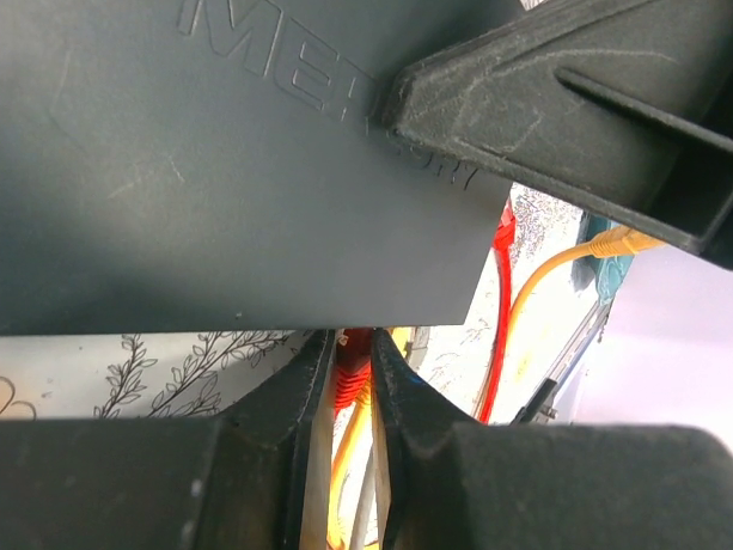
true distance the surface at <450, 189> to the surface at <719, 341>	55.8 centimetres
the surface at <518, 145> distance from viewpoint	10.2 centimetres
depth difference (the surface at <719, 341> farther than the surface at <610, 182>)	42.1 centimetres
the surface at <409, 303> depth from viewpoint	13.9 centimetres
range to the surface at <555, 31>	9.3 centimetres
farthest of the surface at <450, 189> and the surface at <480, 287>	the surface at <480, 287>
